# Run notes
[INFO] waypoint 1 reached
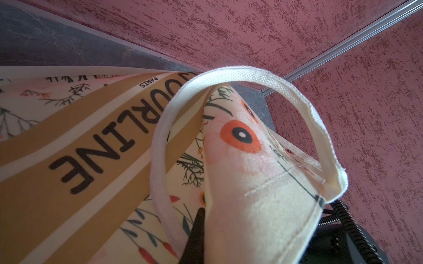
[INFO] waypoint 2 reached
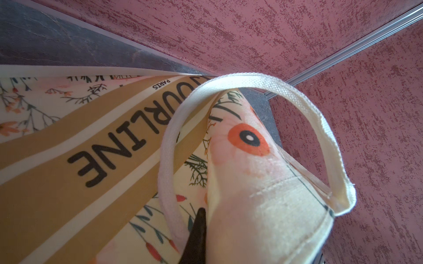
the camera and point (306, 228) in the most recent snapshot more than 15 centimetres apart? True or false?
False
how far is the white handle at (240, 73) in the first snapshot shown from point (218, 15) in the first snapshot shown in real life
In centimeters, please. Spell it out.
Thirty centimetres
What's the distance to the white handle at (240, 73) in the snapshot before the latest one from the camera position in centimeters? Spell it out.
Fourteen centimetres
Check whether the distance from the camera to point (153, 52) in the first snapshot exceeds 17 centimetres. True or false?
True
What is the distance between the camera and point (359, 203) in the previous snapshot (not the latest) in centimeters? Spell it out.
Sixty centimetres
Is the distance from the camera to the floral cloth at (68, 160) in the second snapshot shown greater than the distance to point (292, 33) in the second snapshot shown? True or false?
False
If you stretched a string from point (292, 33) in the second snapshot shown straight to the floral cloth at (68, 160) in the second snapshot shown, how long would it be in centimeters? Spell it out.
Fifty-nine centimetres
